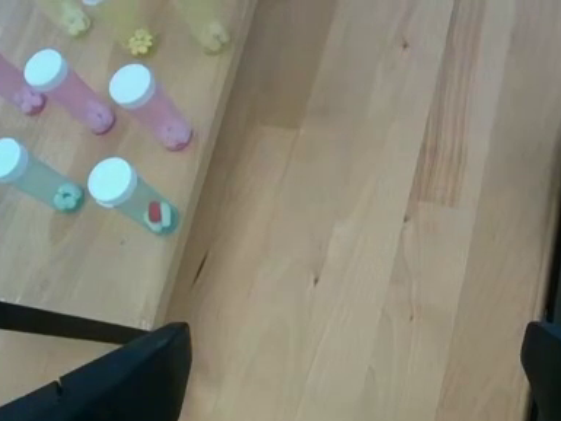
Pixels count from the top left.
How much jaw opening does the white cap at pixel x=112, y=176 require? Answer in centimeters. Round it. ~3 cm
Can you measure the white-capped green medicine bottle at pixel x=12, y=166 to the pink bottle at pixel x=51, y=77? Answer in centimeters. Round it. ~6 cm
